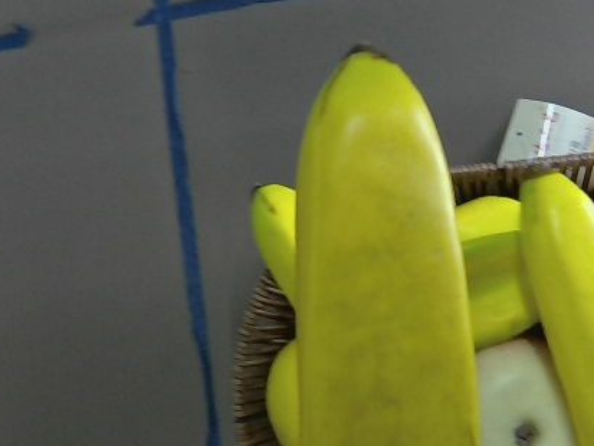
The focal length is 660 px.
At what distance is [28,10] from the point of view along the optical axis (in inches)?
16.64

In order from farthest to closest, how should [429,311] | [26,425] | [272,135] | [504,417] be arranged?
1. [26,425]
2. [272,135]
3. [504,417]
4. [429,311]

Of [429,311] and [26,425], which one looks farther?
[26,425]

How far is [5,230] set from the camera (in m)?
0.423

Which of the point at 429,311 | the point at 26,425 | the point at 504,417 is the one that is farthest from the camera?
the point at 26,425

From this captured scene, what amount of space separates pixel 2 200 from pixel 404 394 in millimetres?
370

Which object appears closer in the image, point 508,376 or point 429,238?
point 429,238

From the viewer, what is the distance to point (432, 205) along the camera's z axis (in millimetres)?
123

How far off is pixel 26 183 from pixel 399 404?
36.0cm

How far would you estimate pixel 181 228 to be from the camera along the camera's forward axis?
40.2cm

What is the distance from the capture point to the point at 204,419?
0.398m

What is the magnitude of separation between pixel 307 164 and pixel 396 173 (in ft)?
0.066

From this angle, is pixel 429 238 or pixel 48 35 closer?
pixel 429 238

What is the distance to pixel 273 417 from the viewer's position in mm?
322

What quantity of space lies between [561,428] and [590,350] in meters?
0.041

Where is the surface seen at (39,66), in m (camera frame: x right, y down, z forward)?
(-0.161, -0.098, 0.421)

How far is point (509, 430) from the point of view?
283 millimetres

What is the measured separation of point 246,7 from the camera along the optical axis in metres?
0.397

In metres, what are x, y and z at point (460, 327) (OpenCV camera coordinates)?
(0.030, 0.019, 0.122)

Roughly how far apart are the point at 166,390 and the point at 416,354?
310 mm

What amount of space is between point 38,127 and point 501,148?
0.922 ft

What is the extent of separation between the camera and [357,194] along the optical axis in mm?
124

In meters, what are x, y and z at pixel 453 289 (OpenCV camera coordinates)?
(0.029, 0.012, 0.122)
